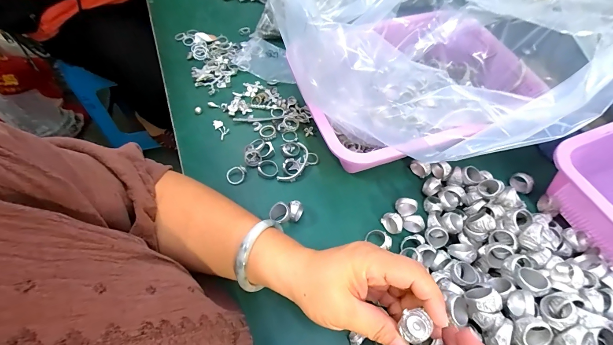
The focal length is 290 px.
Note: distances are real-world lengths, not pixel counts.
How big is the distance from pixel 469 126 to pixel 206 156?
1.046 feet

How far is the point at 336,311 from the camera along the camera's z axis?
213 millimetres

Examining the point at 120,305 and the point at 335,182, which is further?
the point at 335,182

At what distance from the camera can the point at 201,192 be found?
0.964 feet

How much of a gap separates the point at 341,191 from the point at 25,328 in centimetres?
30.1

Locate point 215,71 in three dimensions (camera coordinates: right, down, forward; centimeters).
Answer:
(-14.9, -16.5, 46.6)

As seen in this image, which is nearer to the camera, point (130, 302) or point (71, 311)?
point (71, 311)

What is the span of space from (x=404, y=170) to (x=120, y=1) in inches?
35.29

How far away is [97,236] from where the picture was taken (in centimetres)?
18.7

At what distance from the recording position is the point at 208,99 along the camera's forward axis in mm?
442

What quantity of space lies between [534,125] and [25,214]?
386 mm

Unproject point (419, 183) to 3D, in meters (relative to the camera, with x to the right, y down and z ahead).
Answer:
(0.150, 0.014, 0.380)

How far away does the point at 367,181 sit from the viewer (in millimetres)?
379

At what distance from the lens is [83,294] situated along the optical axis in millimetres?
158

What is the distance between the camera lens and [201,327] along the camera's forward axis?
0.207 meters

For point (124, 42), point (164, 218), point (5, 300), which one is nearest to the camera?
point (5, 300)

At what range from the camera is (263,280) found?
24.6cm

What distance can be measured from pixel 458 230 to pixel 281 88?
0.321 meters

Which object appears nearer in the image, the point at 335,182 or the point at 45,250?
the point at 45,250

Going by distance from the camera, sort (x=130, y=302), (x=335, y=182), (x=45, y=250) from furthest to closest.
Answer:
(x=335, y=182), (x=130, y=302), (x=45, y=250)

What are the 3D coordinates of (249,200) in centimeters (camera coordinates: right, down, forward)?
(-7.3, 3.5, 36.6)

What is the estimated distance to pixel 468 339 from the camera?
0.654 feet

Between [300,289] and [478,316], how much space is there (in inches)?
6.36
